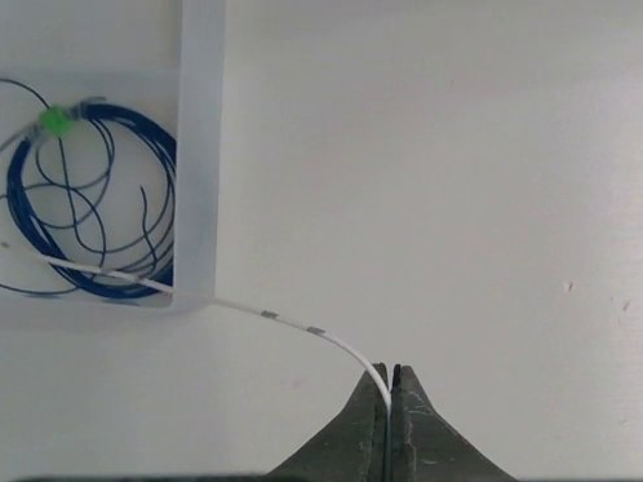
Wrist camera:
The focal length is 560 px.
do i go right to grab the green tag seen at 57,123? no
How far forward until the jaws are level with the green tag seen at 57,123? 26.1 cm
